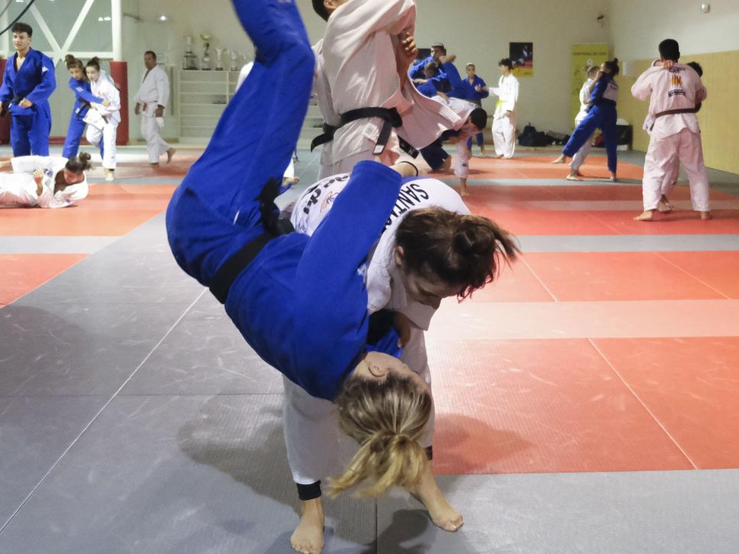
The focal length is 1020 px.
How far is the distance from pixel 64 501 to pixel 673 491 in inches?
68.3

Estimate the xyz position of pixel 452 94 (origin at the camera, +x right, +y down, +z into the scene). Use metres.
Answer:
(0.87, -1.91, 10.49)

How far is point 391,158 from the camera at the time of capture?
422cm

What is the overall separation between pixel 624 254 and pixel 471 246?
16.9 ft

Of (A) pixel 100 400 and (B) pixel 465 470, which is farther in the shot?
(A) pixel 100 400

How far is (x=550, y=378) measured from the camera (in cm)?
410

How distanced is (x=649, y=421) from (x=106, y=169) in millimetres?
10182

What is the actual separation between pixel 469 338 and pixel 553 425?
1.29m

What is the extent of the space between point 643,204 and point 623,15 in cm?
1017

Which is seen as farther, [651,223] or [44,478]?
[651,223]

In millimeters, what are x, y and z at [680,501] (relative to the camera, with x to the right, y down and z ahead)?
(889, 641, 2863)

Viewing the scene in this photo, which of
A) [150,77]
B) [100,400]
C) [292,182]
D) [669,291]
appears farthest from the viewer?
[150,77]

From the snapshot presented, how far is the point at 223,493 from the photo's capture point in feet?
9.95

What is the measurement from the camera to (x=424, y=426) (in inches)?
77.2

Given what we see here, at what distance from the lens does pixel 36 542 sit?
2729 mm

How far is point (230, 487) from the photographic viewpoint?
3.07 m

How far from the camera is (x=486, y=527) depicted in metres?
2.75

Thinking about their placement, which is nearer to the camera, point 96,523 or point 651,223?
point 96,523

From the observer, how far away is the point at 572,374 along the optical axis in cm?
415

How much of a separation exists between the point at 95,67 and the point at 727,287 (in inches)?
345

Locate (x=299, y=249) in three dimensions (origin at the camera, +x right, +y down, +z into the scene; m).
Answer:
(-0.15, -0.06, 2.24)

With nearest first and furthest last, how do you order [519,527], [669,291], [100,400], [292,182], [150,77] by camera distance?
[519,527], [100,400], [669,291], [292,182], [150,77]

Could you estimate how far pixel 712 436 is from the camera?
11.1 feet
